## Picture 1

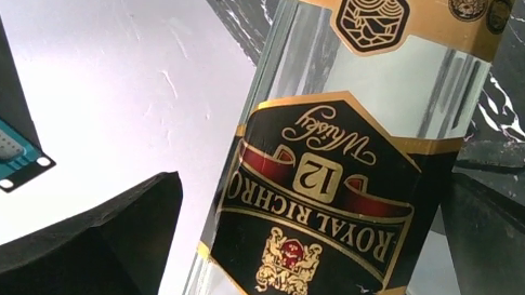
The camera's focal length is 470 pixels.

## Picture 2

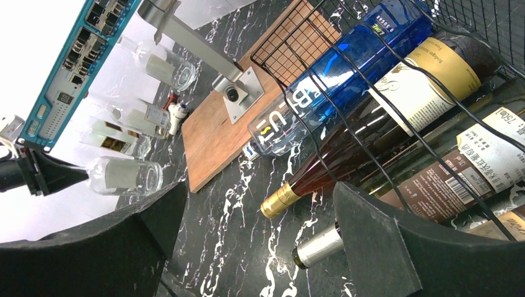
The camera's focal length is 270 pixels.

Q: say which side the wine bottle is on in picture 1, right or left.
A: right
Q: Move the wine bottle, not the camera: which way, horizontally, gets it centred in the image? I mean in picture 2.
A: left
